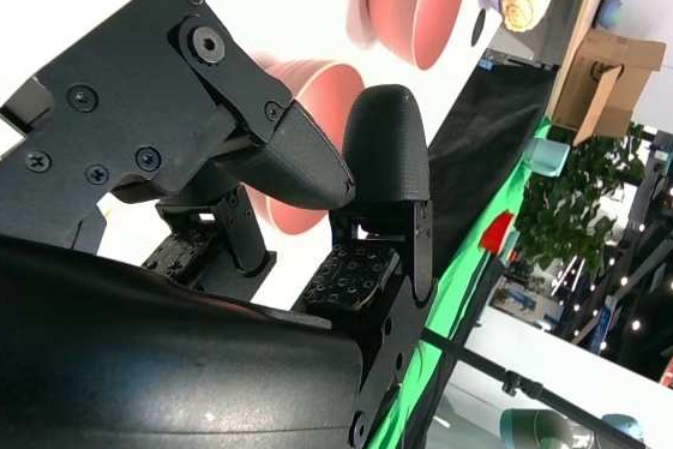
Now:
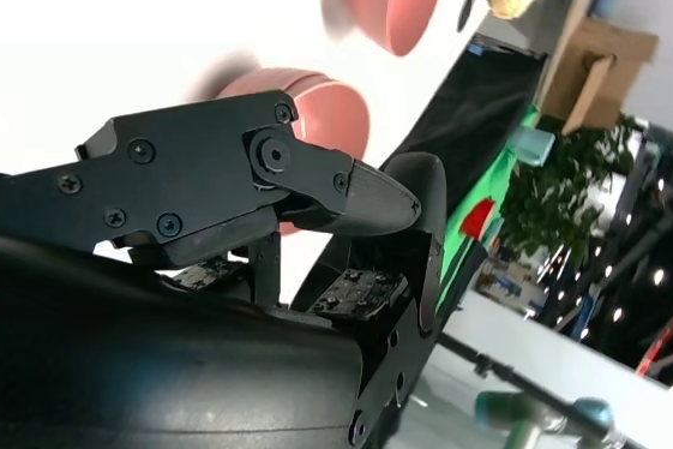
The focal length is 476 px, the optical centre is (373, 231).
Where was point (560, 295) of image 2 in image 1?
[576, 308]
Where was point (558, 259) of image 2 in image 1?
[572, 271]
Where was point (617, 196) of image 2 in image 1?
[628, 205]
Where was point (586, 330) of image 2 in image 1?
[604, 343]
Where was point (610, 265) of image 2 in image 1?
[625, 276]
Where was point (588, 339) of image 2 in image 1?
[607, 352]
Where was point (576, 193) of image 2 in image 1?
[588, 204]
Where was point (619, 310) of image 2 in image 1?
[637, 321]
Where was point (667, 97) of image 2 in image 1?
out of view
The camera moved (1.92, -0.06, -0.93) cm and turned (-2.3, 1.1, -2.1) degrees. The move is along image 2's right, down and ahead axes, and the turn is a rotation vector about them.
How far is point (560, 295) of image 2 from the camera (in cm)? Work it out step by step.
Same point in image 1: (576, 308)
Lens distortion: small
With the camera's turn undone = (576, 308) rotated by (2.3, -1.1, 2.1) degrees = (562, 295)
Shift in x = 562 - 560 = 2 px, too small to triangulate
Depth by eye: about 475.0 cm
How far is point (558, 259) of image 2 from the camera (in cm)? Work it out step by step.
Same point in image 1: (572, 271)
Lens distortion: small
With the camera's turn undone = (572, 271) rotated by (2.3, -1.1, 2.1) degrees = (560, 259)
Shift in x = 560 - 558 = 2 px, too small to triangulate
Depth by eye: about 468.5 cm
